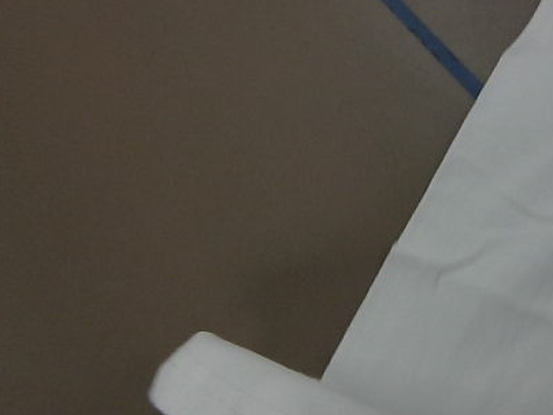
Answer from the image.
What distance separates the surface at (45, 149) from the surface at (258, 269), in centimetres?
15 centimetres
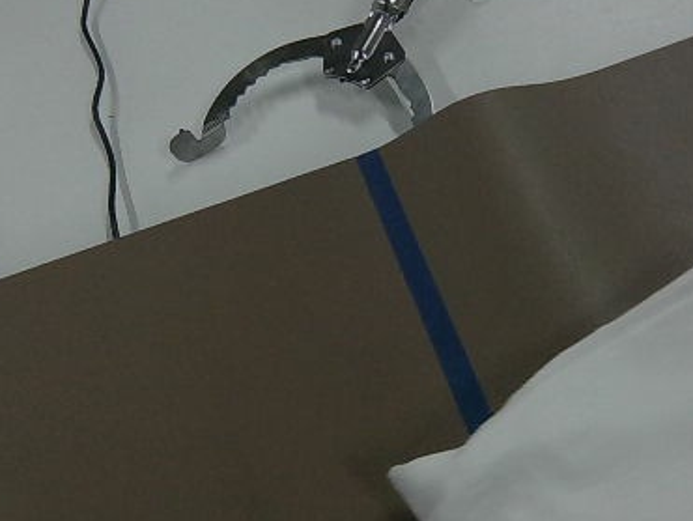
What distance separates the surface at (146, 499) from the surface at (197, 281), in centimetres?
9 centimetres
